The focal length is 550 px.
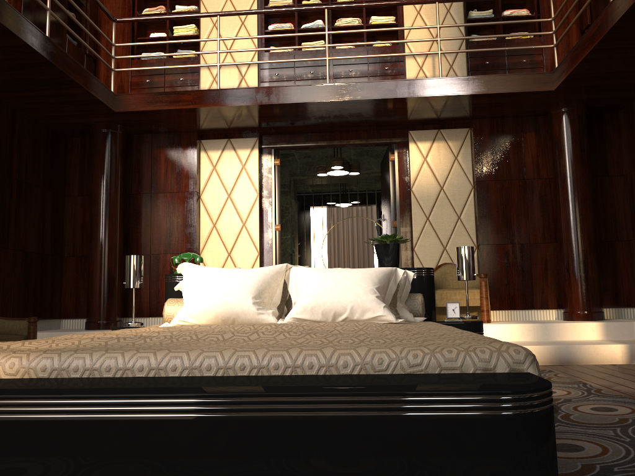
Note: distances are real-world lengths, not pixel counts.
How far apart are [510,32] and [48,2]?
4429 millimetres

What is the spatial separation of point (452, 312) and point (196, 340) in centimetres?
168

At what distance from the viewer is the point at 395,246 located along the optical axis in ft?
10.3

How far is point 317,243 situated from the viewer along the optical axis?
7.29m

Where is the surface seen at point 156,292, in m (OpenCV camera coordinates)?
(-1.56, 0.53, 5.33)

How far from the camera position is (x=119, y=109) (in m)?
4.89

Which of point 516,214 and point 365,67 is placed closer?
point 516,214

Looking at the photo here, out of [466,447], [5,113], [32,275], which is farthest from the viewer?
[32,275]

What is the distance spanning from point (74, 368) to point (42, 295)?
4.36m

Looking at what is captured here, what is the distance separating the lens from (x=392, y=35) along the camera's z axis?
19.5ft

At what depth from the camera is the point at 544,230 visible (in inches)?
201

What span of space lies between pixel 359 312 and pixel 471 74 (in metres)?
3.99

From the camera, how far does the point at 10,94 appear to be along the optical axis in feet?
14.6

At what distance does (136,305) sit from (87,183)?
133cm

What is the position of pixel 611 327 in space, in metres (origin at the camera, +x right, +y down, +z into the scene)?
(2.32, 0.71, 4.35)

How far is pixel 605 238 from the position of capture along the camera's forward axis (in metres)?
5.06

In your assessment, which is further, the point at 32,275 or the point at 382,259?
the point at 32,275

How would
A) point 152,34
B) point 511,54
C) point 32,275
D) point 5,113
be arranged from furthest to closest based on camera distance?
point 152,34 > point 511,54 > point 32,275 > point 5,113

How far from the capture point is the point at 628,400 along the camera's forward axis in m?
2.51

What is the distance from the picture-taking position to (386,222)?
5.94 metres

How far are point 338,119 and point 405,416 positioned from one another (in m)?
4.54

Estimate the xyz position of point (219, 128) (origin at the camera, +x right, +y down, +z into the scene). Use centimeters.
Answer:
(-97, -108, 541)

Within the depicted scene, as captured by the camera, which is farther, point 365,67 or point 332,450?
point 365,67
